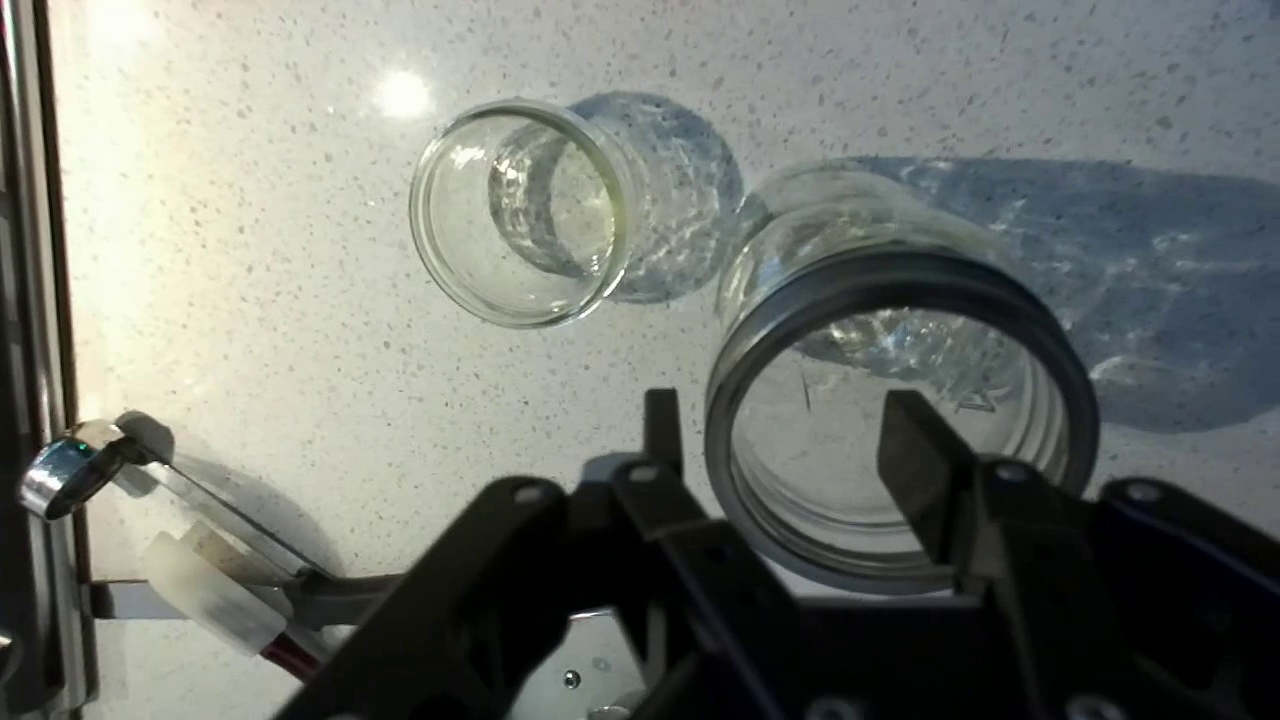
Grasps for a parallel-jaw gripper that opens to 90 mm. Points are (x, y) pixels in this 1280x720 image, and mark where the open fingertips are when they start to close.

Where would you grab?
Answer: [[571, 256], [611, 318]]

